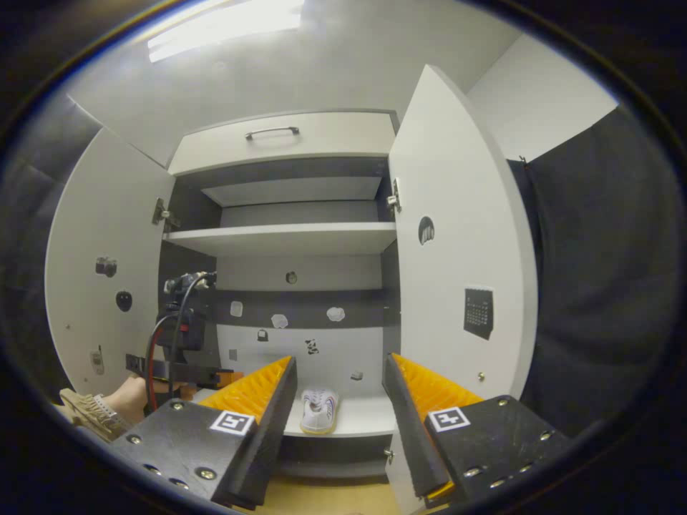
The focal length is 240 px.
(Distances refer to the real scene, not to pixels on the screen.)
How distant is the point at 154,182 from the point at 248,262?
38.5cm

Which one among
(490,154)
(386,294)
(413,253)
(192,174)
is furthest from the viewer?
(386,294)

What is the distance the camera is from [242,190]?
0.53m

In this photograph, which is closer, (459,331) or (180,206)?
(459,331)

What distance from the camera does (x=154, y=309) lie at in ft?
1.07

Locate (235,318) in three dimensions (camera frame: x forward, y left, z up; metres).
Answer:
(0.601, 0.321, -0.204)

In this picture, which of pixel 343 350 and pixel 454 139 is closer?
pixel 454 139

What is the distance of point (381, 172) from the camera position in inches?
18.14

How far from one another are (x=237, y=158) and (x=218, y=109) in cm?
90.3

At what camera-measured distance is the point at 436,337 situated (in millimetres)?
215

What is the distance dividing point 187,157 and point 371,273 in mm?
598

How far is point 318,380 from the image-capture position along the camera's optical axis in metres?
0.57

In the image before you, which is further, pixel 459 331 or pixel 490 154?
pixel 459 331

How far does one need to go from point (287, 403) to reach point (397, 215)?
1.125ft

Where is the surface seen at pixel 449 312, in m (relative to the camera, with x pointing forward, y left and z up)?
(0.194, -0.101, -0.058)

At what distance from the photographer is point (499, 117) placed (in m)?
0.88

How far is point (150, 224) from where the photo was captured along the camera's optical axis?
1.065 feet

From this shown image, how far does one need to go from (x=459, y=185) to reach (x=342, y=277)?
0.50 meters

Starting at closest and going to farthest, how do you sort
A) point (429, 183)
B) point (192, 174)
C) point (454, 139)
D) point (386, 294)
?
point (454, 139) → point (429, 183) → point (192, 174) → point (386, 294)

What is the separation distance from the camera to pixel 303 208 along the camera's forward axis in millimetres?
657

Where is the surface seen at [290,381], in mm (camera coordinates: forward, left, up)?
(120, 32, -87)

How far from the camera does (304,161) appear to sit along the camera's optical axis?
41.2 centimetres

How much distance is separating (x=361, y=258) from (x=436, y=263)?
42.5 centimetres
